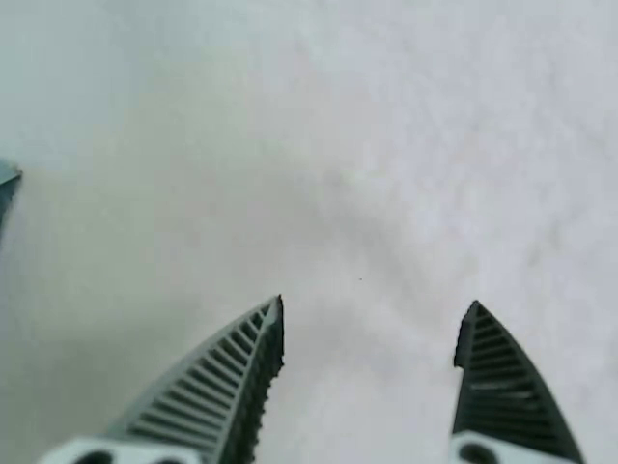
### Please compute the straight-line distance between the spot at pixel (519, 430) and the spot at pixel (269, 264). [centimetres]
10.1 cm

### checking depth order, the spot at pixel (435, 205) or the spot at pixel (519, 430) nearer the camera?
the spot at pixel (519, 430)

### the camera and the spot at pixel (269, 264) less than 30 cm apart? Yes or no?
yes

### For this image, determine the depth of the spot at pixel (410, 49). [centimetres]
15.9 cm

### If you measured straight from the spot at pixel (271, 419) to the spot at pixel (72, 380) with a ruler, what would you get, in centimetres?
7.7 cm

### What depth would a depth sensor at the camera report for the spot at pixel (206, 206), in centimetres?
16.3 cm

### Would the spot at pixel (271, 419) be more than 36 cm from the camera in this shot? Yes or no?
no

